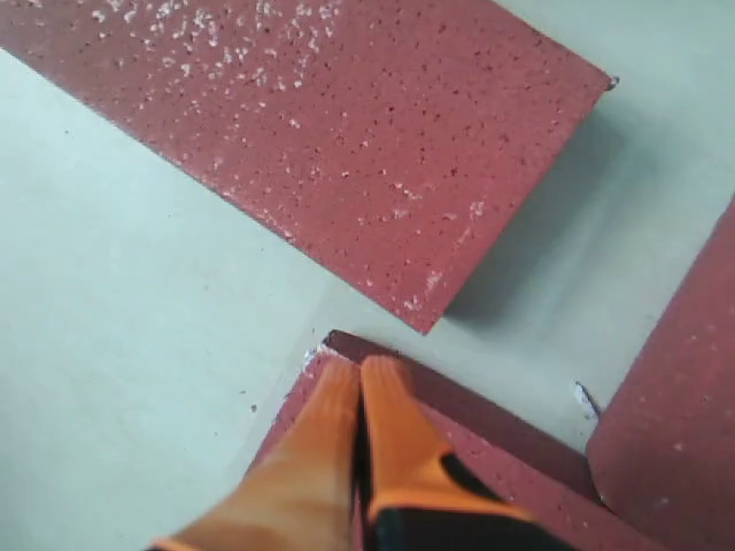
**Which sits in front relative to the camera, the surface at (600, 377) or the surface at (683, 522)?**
The surface at (683, 522).

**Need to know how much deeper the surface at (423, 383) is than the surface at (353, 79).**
3 cm.

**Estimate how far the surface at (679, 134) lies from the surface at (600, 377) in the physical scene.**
11 cm.

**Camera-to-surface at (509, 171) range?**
21 cm.

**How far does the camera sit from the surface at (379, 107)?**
21 cm.

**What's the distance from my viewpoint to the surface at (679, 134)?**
24 cm.

